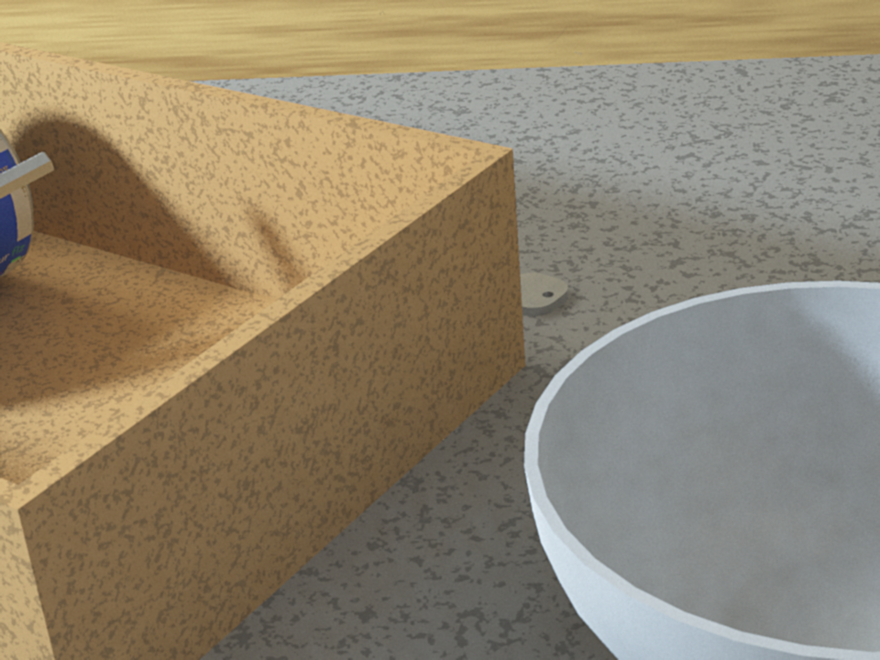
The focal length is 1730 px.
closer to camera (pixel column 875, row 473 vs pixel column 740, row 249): Pixel column 875, row 473
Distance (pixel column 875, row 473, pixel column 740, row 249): 159 mm
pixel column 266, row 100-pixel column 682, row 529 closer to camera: Pixel column 682, row 529
